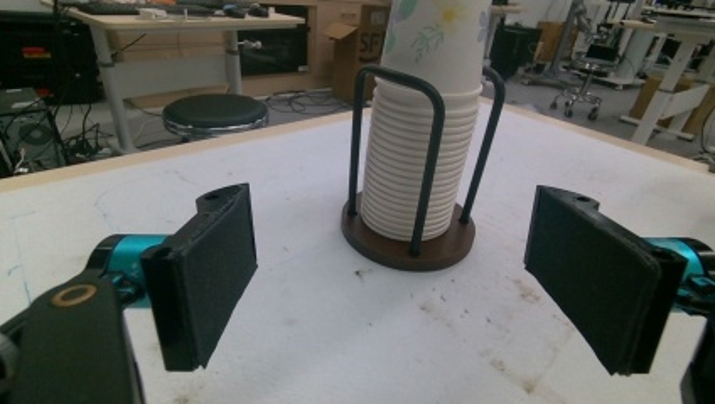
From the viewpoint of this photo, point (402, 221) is 0.260 m away.
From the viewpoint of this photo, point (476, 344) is 0.208 m away.
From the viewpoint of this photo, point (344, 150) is 0.431 m away.
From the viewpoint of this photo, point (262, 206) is 0.314 m away.
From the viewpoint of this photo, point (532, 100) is 3.241 m away.
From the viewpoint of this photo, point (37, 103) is 1.285 m away.
